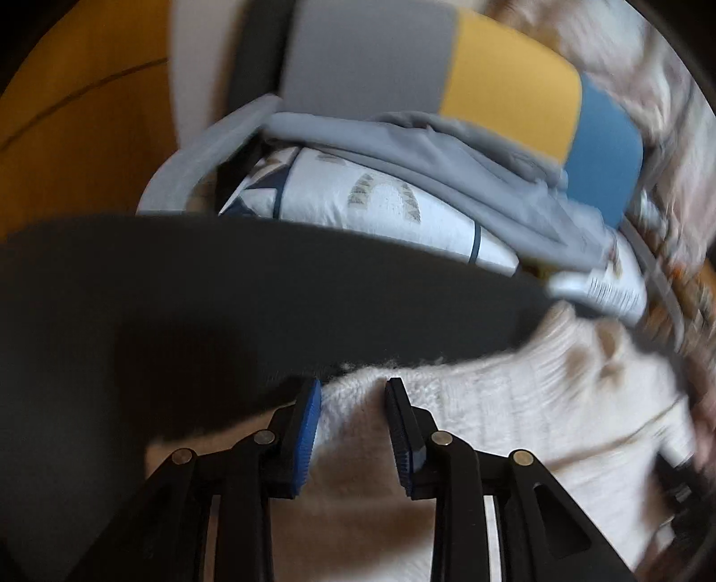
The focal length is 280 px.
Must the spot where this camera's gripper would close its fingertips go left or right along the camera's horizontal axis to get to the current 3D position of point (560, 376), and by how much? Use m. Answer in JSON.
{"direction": "right", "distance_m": 0.139}

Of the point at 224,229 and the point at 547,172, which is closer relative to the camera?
the point at 224,229

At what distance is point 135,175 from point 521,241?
46.07 inches

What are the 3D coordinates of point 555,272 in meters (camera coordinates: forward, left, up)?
(0.454, -0.420, 0.081)

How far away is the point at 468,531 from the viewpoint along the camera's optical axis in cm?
4.2

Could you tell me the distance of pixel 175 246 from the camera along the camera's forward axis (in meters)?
0.196

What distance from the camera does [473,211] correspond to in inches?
17.52

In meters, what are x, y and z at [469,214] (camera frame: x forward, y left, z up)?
(0.446, -0.213, 0.177)

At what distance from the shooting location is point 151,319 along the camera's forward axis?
155mm

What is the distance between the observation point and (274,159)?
1.561 ft

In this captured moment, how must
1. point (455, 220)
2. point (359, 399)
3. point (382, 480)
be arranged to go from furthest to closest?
1. point (455, 220)
2. point (359, 399)
3. point (382, 480)

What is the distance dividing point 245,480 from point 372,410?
0.234 feet

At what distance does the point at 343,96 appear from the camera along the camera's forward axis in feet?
1.669

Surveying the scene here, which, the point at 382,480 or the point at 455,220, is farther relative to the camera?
the point at 455,220

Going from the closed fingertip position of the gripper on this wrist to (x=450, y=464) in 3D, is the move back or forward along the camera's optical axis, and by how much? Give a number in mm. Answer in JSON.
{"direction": "back", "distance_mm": 66}

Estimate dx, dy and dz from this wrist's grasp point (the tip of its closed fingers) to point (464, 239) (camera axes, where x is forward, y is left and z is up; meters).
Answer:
(0.307, -0.195, 0.160)

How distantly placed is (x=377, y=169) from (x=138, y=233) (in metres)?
0.397

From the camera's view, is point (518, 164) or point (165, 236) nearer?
point (165, 236)

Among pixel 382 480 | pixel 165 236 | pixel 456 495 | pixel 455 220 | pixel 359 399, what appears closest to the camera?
pixel 456 495

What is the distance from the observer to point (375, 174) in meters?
0.451

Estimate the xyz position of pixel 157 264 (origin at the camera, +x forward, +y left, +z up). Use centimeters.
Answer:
(18.3, 15.9, 3.9)

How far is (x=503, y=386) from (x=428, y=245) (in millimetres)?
326

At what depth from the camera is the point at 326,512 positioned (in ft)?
0.287

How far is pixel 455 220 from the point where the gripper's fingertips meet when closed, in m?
0.408

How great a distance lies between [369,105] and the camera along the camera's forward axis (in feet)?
1.700

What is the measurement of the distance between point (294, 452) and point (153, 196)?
376 mm

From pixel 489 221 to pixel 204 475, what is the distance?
20.92 inches
